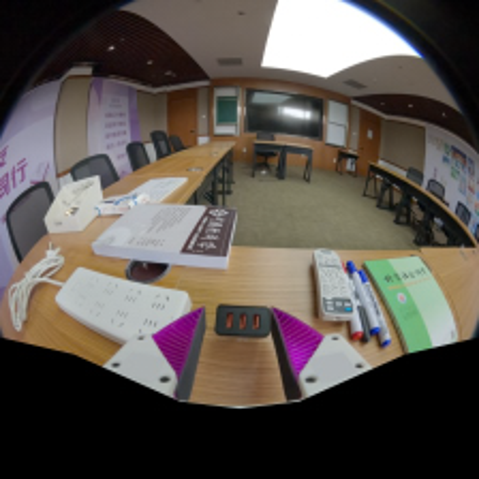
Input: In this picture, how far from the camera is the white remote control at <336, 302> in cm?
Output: 20.1
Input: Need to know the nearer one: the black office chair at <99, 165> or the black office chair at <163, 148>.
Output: black office chair at <99, 165>
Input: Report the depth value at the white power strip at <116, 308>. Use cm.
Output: 17.6
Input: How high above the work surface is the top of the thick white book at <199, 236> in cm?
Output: 2.5
